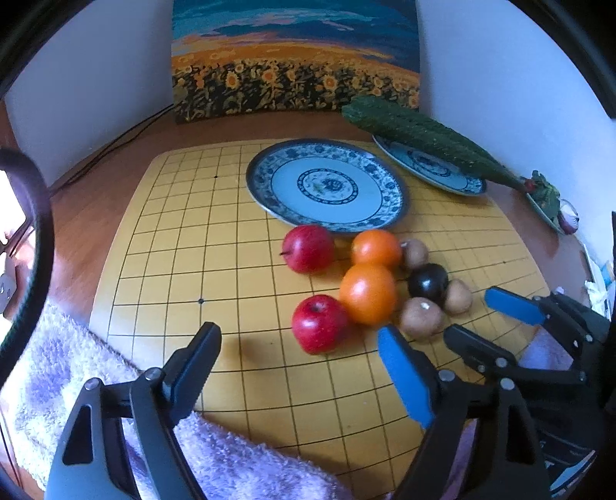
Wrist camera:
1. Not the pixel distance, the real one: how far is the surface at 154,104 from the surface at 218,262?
~40.4 centimetres
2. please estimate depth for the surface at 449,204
~22.1 centimetres
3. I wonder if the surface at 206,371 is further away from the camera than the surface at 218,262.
nope
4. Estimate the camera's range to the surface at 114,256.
~14.9 centimetres
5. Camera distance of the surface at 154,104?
~31.1 centimetres
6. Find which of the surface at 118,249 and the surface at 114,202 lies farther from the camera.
the surface at 114,202
